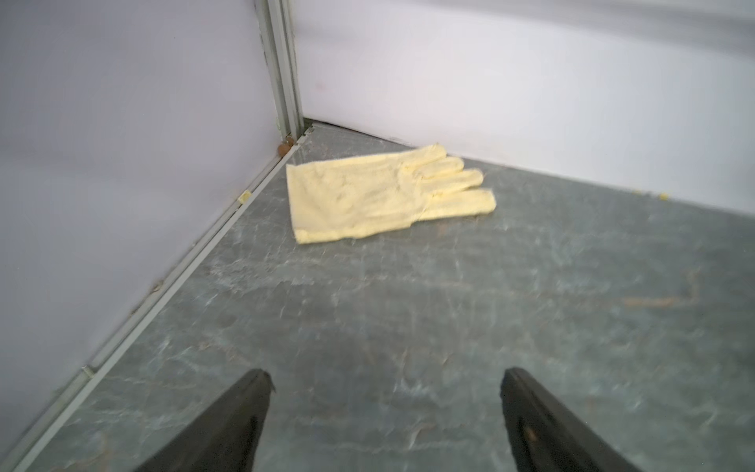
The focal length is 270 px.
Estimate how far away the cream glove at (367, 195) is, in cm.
33.8
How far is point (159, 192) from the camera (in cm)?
25.9
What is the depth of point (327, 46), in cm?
37.9
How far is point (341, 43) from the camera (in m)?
0.37
